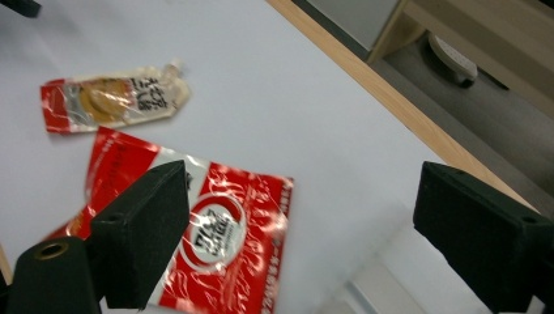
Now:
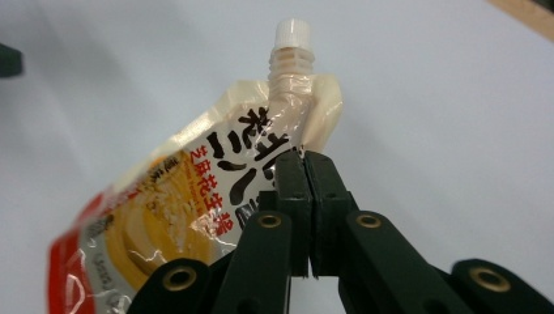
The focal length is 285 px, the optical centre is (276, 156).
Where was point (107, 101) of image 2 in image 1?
[71, 48]
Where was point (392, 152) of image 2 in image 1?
[218, 83]
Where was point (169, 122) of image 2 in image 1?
[105, 61]
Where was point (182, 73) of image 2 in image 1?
[114, 41]
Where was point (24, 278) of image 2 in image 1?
[28, 110]
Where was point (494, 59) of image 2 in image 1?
[286, 52]
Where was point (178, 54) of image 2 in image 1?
[113, 32]
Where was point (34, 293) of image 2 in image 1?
[33, 116]
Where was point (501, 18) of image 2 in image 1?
[298, 35]
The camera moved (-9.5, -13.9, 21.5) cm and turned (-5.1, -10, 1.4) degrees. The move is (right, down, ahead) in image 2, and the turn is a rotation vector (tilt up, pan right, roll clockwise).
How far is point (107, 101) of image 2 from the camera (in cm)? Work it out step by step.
Same point in image 1: (71, 48)
Lens distortion: small
Corrected for the turn = (71, 48) rotated by (5.1, 10, -1.4) degrees = (131, 35)
Disparity in y = 35 − 101 = -66 px
Pixels from centre = 35 − 156 = -121 px
Depth = (focal length × move down − pixels from centre × move ahead) / disparity = (285 × (-13.9) − (-121) × 21.5) / (-66) = (-3961.5 − (-2601.5)) / (-66) = -1360 / (-66) = 20.6 cm
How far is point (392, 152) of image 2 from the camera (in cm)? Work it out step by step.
Same point in image 1: (218, 83)
Lens distortion: small
Corrected for the turn = (218, 83) rotated by (5.1, 10, -1.4) degrees = (266, 58)
Disparity in x = 266 − 392 = -126 px
Pixels from centre = 266 − 276 = -10 px
Depth = (focal length × move right − pixels from centre × move ahead) / disparity = (285 × (-9.5) − (-10) × 21.5) / (-126) = (-2707.5 − (-215)) / (-126) = -2492.5 / (-126) = 19.8 cm
